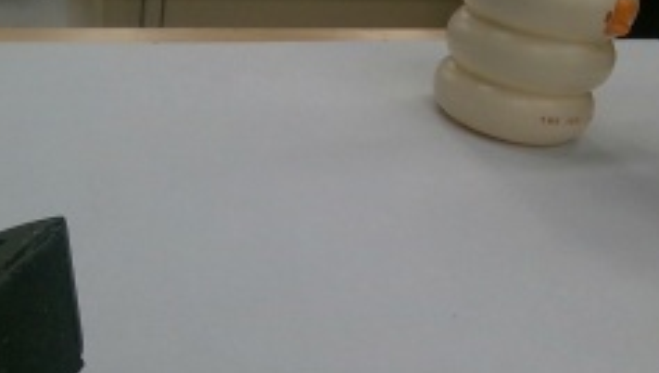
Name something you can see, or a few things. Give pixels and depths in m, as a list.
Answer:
- cup [535, 48]: 0.348 m

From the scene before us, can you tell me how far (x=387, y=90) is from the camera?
42.6cm

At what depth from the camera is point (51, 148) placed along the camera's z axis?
11.02 inches

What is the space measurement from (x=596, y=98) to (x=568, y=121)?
5.66 inches

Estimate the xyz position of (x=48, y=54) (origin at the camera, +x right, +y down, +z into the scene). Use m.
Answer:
(-0.178, -0.083, 0.382)

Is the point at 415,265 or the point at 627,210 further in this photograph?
the point at 627,210

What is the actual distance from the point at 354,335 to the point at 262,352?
3.3cm

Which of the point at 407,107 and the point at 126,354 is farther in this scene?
the point at 407,107

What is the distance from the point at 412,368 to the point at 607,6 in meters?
0.239

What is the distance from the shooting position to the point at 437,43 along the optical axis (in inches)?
21.95

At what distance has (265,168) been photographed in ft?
0.980

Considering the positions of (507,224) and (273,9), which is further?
(273,9)

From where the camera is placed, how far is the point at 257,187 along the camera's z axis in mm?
281

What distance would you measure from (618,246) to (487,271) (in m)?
0.081

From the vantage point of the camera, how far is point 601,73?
1.180ft

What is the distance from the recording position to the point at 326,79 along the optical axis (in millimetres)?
426

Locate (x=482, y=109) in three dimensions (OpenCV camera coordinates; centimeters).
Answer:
(9.2, -4.5, 37.1)

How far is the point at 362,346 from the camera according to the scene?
0.201 meters
